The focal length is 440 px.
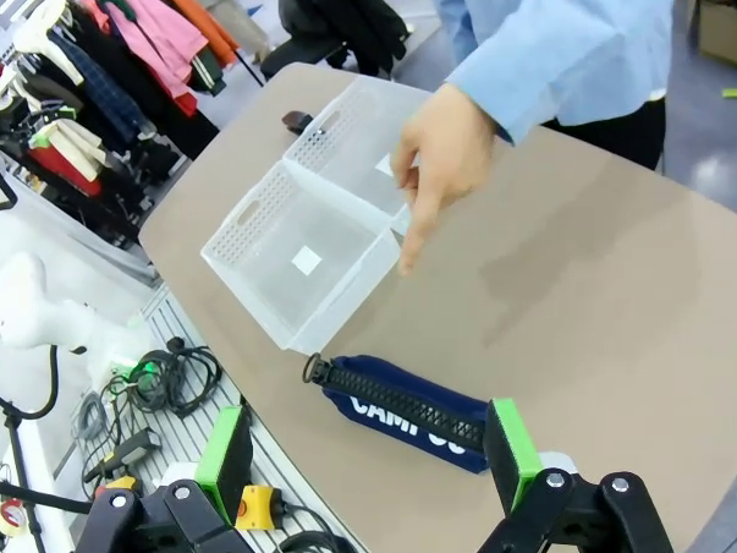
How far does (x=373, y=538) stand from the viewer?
0.453 metres

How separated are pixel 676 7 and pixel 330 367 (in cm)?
271.3

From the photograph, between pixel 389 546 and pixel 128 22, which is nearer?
pixel 389 546

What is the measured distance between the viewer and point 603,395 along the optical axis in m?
0.418

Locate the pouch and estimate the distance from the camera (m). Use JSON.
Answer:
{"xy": [400, 408], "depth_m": 0.416}

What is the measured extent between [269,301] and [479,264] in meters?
0.333

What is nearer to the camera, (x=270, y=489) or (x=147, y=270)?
(x=270, y=489)

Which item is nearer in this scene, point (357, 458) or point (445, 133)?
point (445, 133)

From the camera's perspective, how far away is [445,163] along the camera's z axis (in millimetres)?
364

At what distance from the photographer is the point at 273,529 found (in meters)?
0.642

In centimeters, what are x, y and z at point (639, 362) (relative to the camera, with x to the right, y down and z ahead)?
(29.5, 9.2, 41.4)

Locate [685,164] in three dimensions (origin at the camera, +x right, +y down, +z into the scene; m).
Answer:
(1.221, -0.438, 1.370)

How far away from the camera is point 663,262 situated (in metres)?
0.447

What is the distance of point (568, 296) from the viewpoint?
0.486 metres

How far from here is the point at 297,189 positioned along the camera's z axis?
2.537 feet

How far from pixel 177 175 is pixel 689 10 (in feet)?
11.578

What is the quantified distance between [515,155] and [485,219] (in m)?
0.117

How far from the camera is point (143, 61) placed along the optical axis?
161.1 centimetres
